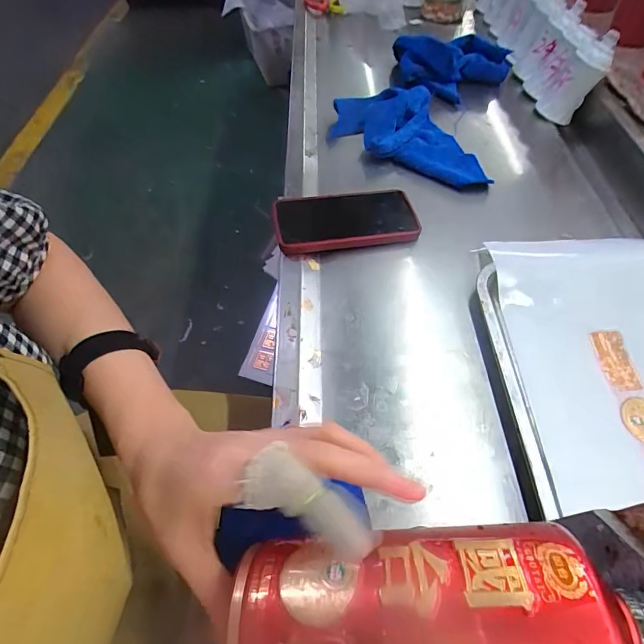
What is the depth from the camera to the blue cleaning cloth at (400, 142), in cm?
56.6
